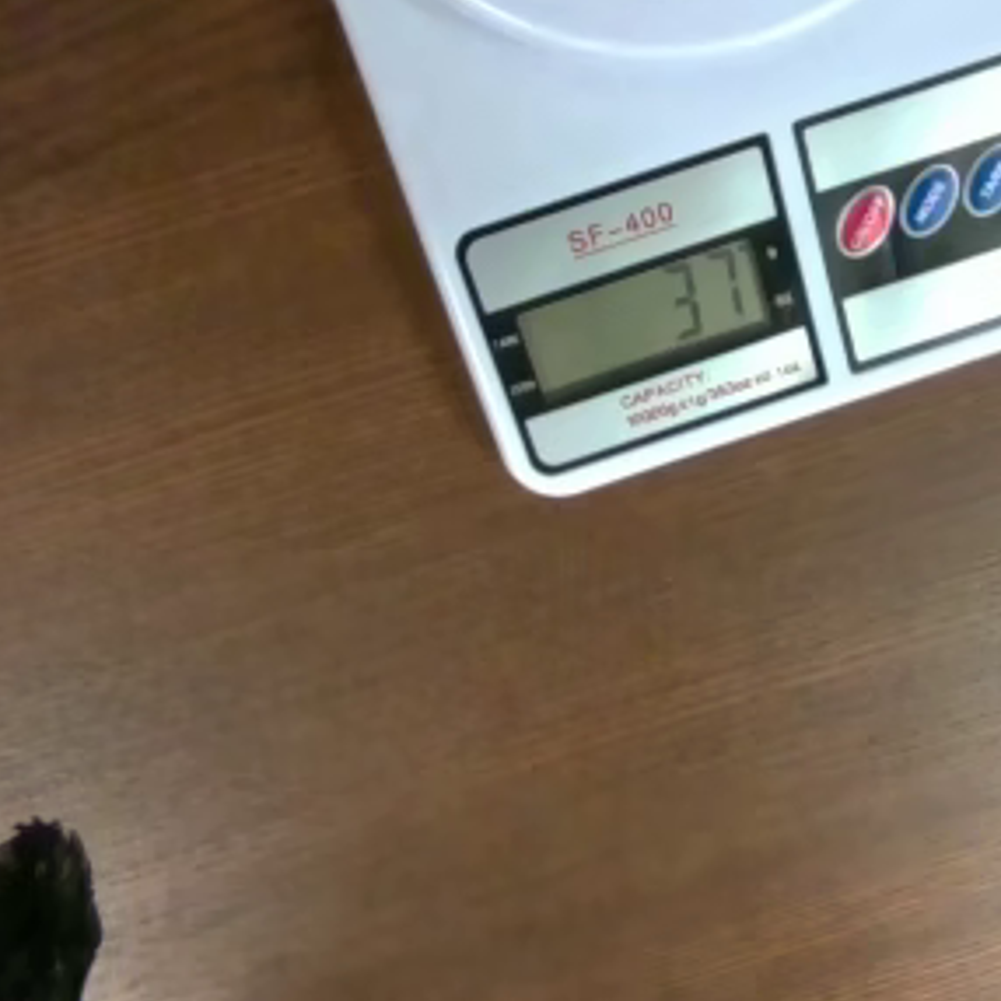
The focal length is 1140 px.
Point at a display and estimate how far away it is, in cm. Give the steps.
Location: (670, 309)
Endpoints: (528, 357), (757, 280)
Span in the image = √((757 - 528)² + (357 - 280)²) = 242 px
Real span ≈ 5.2 cm
Depth = focal length · real span / span in the image = 1140 · 5.2 / 242 = 24.5 cm
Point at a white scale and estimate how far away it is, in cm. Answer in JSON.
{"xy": [764, 145], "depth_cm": 23.3}
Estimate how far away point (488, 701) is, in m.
0.284
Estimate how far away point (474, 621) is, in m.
0.278
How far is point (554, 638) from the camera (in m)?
0.281
